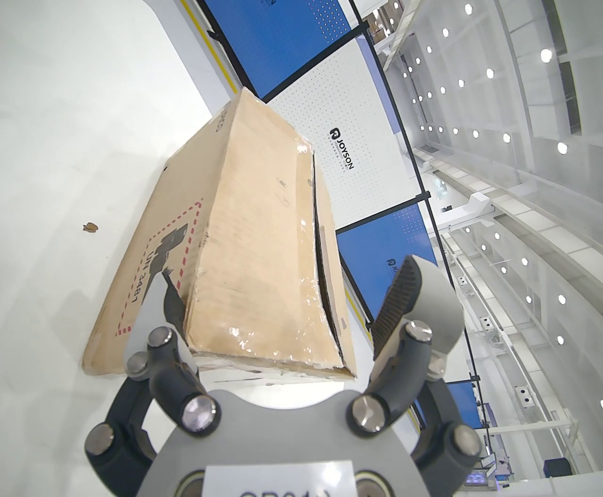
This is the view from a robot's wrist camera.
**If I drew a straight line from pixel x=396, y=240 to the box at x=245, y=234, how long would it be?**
That's roughly 255.2 cm.

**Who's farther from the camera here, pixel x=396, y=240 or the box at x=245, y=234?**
Pixel x=396, y=240 is the farther one.

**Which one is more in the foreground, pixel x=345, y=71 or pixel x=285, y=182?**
Pretty sure it's pixel x=285, y=182.

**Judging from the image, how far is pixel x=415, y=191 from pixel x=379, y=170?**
40.8 cm or so.

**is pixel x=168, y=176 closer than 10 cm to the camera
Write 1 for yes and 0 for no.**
0

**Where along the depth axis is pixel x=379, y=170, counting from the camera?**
Somewhere near 215.6 cm.

